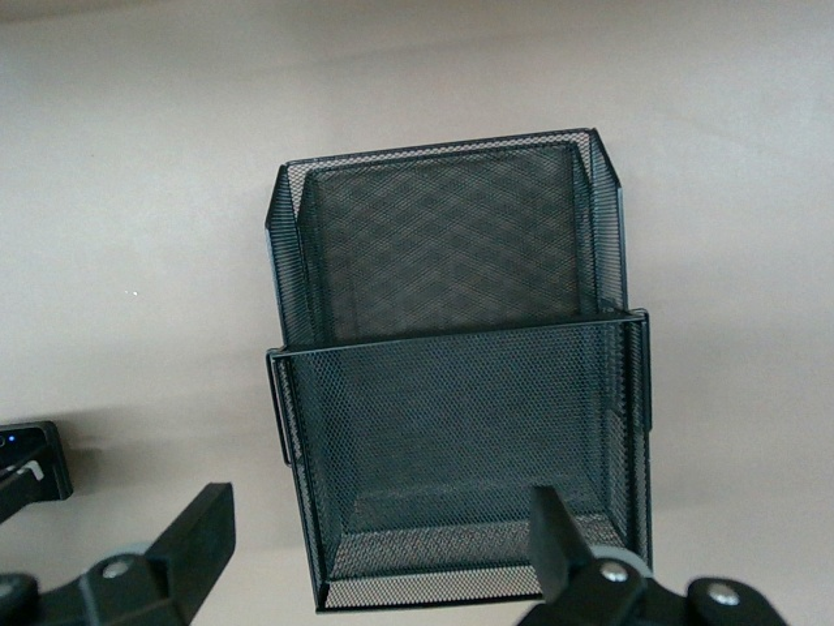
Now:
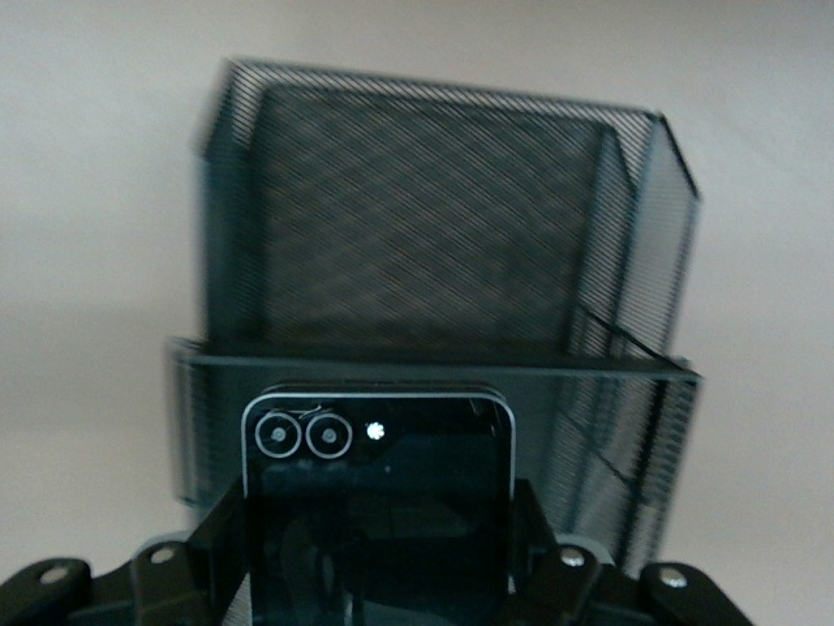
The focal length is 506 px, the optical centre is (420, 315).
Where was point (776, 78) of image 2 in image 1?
[712, 73]
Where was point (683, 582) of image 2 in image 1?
on the gripper
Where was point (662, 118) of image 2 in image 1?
[594, 131]
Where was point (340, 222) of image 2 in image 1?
[378, 258]
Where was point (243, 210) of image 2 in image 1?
[304, 260]
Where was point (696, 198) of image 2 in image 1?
[619, 186]
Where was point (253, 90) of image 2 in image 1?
[297, 179]
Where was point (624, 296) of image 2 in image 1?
[600, 272]
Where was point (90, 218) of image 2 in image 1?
[209, 287]
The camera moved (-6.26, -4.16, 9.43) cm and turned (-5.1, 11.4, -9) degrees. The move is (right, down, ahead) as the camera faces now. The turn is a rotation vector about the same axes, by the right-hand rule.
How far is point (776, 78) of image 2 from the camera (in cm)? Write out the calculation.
Match in image 1: (712, 73)
Lens distortion: small
Without the rotation = (712, 73) rotated by (5.1, -11.4, 9) degrees = (634, 81)
Parallax in x = 634 - 776 = -142 px
Pixels from centre = 634 - 420 = 214 px
Depth = (focal length × move right - pixels from centre × move ahead) / parallax = (506 × (-6.26) - 214 × 9.43) / (-142) = (-3167.56 - 2018.02) / (-142) = -5185.58 / (-142) = 36.5 cm
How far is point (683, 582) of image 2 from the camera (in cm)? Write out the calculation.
Match in image 1: it moves with the camera, so can't triangulate
Estimated depth ≈ 9.8 cm
